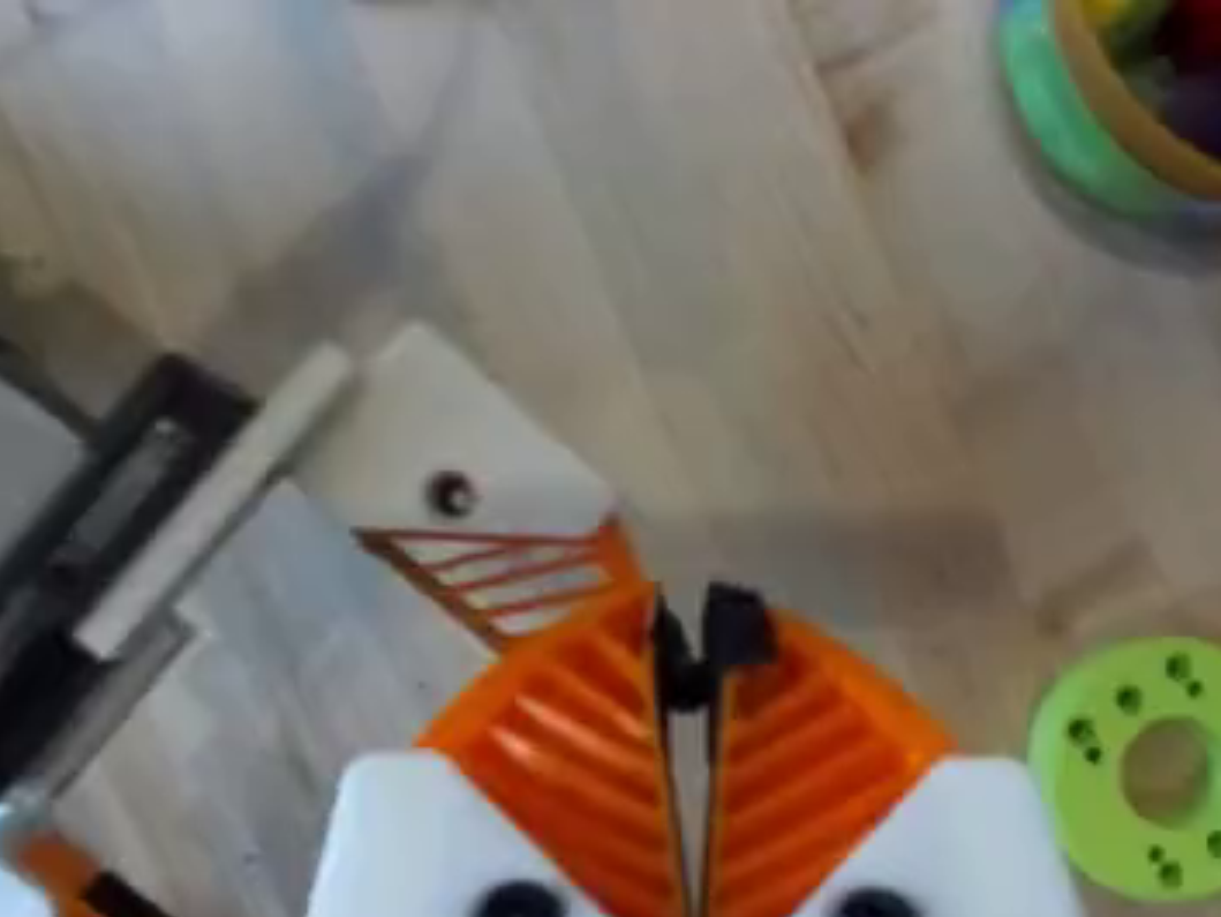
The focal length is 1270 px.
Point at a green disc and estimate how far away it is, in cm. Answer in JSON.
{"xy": [1174, 686], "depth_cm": 41.7}
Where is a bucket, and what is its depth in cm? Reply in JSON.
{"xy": [1125, 160], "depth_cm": 35.6}
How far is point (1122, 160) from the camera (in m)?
0.36
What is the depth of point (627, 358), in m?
0.42
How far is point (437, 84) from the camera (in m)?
0.42
